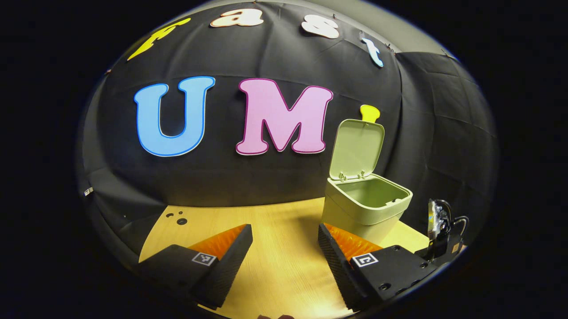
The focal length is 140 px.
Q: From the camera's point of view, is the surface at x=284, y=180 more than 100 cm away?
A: No.
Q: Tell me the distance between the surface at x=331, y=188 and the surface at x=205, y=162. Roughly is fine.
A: About 44 cm apart.
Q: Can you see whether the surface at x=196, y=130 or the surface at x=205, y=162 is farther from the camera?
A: The surface at x=205, y=162 is more distant.
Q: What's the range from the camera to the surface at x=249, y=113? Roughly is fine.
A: 43 cm from the camera.
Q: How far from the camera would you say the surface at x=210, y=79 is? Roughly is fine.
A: Roughly 35 cm from the viewpoint.
